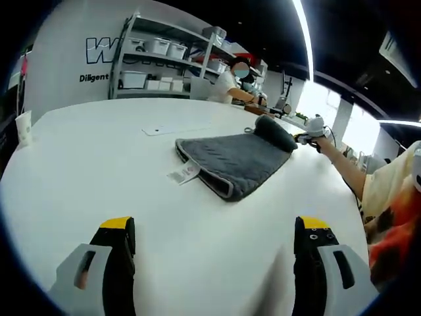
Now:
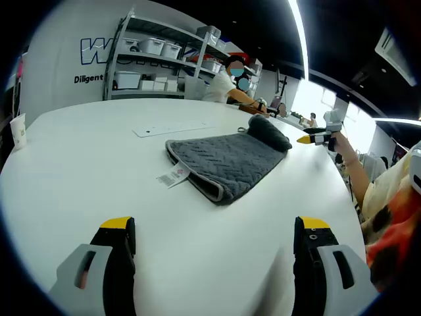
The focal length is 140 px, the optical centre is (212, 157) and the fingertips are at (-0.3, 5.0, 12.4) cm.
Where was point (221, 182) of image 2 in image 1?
[231, 179]
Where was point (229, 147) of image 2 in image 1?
[237, 146]
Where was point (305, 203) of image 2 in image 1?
[309, 202]
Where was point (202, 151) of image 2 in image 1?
[211, 149]
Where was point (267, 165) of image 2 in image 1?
[273, 164]
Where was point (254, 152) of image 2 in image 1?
[261, 152]
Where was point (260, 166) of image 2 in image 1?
[267, 165]
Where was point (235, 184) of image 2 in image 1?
[244, 182]
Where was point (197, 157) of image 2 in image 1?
[207, 155]
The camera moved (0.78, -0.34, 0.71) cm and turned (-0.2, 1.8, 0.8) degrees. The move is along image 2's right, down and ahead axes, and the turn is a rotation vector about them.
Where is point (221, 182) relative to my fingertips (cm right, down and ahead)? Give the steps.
In image 1: (231, 179)
Lens distortion: small
Corrected for the turn = (231, 179) rotated by (0.2, -1.8, -0.8) degrees = (227, 178)
Parallax in x = 227 − 221 = 6 px, too small to triangulate
Depth ≈ 19.7 cm
Right of the camera = (x − centre x) × depth / focal length = (221 − 212) × 19.7 / 140 = 1.3 cm
Down from the camera = (y − centre y) × depth / focal length = (182 − 157) × 19.7 / 140 = 3.5 cm
From the fingertips = (right, down, depth) − fingertips = (1.3, 3.5, 19.7) − (-0.3, 5.0, 12.4) = (1.6, -1.5, 7.3) cm
Is that point where the fingertips would close? no
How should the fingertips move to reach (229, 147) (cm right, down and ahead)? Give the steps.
In image 1: (237, 146)
Lens distortion: small
Corrected for the turn = (237, 146) rotated by (0.2, -1.8, -0.8) degrees = (232, 145)
Parallax in x = 232 − 229 = 3 px, too small to triangulate
Depth ≈ 32.9 cm
Right of the camera ≈ 3.9 cm
Down from the camera ≈ -2.5 cm
From the fingertips = (right, down, depth) − fingertips = (3.9, -2.5, 32.9) − (-0.3, 5.0, 12.4) = (4.2, -7.5, 20.5) cm
Is that point where the fingertips would close? no
